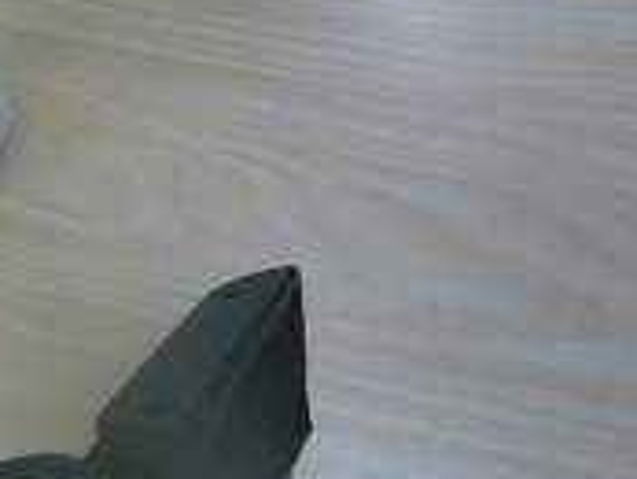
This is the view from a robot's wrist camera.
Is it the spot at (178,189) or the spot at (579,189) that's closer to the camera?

the spot at (579,189)

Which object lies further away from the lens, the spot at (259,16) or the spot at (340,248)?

the spot at (259,16)

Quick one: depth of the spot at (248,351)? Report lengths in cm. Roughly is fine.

8 cm

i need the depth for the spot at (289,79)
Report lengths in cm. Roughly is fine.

23 cm

